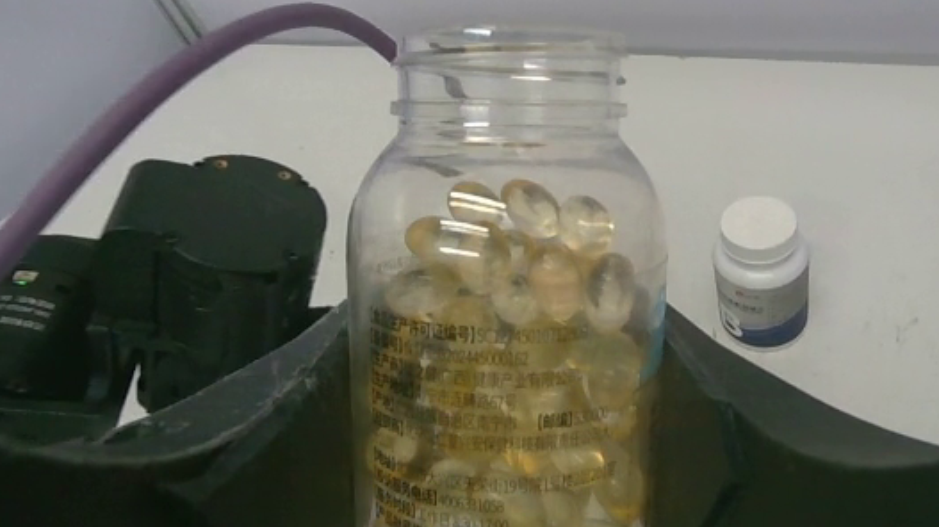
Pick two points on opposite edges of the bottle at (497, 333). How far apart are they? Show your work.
Physical span ≈ 4.7 cm
Edges: (350, 333), (661, 333)
Span in pixels = 661 - 350 = 311 px
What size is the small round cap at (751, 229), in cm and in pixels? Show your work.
Physical span ≈ 3.8 cm
Edges: (720, 229), (797, 229)
Span in pixels = 797 - 720 = 77 px
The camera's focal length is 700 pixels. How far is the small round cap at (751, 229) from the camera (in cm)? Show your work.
Depth = focal length · physical span / span in pixels = 700 · 3.8 / 77 = 34.5 cm
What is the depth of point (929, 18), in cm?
53.7
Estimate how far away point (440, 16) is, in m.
0.78
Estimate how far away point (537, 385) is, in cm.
9.1
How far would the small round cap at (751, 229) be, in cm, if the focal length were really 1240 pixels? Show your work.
Depth = focal length · physical span / span in pixels = 1240 · 3.8 / 77 = 61.2 cm
